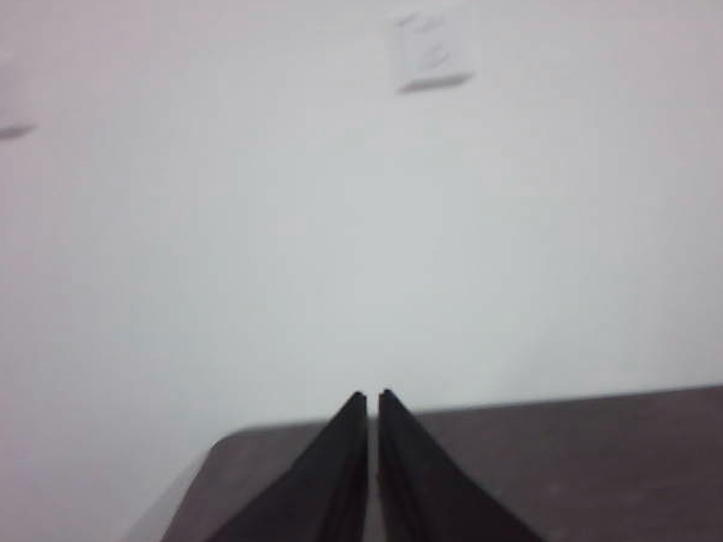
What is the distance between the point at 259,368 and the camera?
77.5 cm

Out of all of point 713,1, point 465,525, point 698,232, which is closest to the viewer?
point 465,525

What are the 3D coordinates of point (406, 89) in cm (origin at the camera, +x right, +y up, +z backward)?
(5.6, 22.4, -68.2)

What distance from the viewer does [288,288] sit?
2.440ft

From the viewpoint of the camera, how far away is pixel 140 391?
2.552 ft

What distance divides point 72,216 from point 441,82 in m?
0.495

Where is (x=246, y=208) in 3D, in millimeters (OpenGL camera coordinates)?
(-147, 80, -716)

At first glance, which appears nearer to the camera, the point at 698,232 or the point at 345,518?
the point at 345,518

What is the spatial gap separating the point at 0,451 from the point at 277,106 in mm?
622

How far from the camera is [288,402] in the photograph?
2.596 ft

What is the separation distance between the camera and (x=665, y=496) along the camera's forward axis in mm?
583

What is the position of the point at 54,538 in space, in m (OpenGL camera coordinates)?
(-0.456, -0.399, -0.832)

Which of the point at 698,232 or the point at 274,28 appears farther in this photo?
the point at 698,232

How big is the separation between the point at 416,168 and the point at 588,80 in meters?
0.235

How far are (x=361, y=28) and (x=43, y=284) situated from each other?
20.58 inches

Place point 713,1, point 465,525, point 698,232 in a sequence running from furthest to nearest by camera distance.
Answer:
point 698,232
point 713,1
point 465,525

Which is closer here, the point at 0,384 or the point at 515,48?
the point at 515,48

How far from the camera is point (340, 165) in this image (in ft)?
2.308

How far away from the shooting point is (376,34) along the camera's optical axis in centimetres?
66.7

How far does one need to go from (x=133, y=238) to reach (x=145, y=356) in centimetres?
16.4

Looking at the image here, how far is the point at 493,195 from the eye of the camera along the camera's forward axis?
714mm

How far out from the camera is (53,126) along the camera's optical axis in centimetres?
69.0

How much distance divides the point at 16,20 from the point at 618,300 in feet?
2.724
